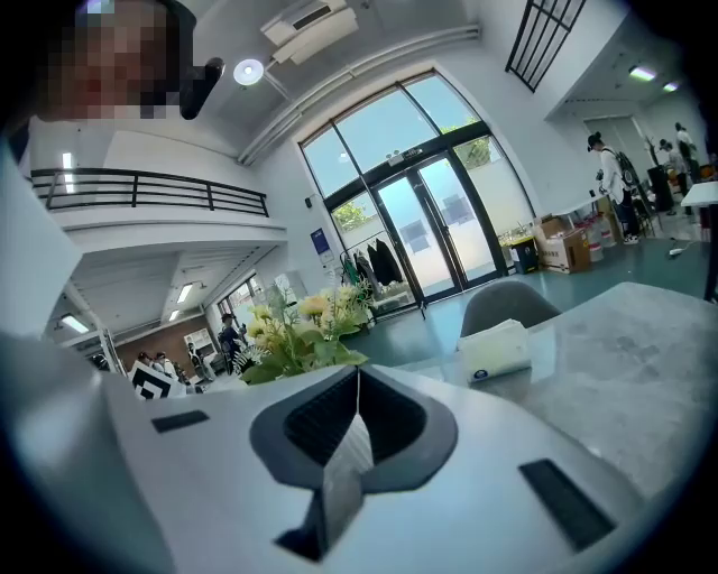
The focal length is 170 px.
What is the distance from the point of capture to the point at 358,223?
3.32m

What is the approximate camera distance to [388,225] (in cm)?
313.6

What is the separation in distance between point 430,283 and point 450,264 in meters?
0.52

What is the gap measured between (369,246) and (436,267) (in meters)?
1.34

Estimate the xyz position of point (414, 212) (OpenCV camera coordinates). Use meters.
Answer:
(1.071, -1.350, 2.955)

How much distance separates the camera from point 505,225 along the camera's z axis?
2.44 meters

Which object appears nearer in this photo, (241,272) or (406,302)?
(406,302)

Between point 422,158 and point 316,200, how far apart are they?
7.233 feet

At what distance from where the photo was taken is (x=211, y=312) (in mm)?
5313

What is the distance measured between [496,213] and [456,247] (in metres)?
1.01

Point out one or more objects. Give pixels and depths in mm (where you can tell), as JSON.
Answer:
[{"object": "tissue box", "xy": [494, 351], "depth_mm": 280}, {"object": "flowers", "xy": [297, 331]}, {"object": "chair", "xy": [511, 306], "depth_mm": 520}]

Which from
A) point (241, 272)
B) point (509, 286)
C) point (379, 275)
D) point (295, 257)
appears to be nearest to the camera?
point (509, 286)

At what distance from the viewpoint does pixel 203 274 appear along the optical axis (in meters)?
3.46

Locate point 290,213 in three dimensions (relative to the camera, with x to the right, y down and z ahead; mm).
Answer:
(-1474, -1558, 3432)

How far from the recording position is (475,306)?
606mm

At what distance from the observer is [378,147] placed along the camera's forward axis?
2873mm

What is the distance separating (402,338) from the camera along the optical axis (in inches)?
92.64

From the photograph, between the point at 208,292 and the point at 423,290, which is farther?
the point at 208,292
